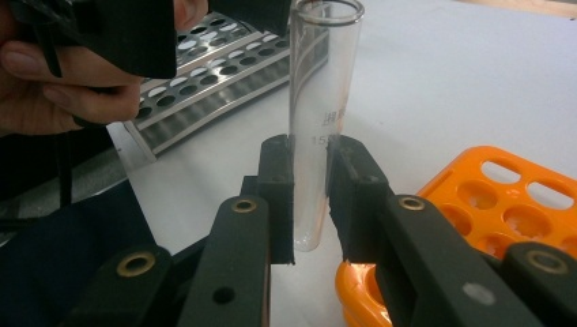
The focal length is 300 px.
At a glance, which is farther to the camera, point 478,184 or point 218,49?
point 218,49

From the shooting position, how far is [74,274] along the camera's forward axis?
0.262 meters

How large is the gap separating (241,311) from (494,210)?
14.1 cm

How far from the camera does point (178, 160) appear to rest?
28.2cm

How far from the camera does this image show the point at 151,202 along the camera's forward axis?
0.820ft

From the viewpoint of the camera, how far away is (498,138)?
0.767 feet

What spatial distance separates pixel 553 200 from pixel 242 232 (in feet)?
0.681

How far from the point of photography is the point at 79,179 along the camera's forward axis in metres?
1.276

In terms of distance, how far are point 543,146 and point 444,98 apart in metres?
0.088

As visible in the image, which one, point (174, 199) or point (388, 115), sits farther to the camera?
point (388, 115)

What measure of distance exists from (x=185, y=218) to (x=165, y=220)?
18 mm

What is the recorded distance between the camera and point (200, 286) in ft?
0.161

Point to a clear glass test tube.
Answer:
(320, 102)

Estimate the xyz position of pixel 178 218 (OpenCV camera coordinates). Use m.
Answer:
(-0.086, 0.043, 0.232)

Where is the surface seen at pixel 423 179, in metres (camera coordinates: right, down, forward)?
(0.100, 0.012, 0.218)

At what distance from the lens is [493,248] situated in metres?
0.129

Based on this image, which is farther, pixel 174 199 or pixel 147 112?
pixel 147 112

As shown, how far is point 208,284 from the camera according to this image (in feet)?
0.163
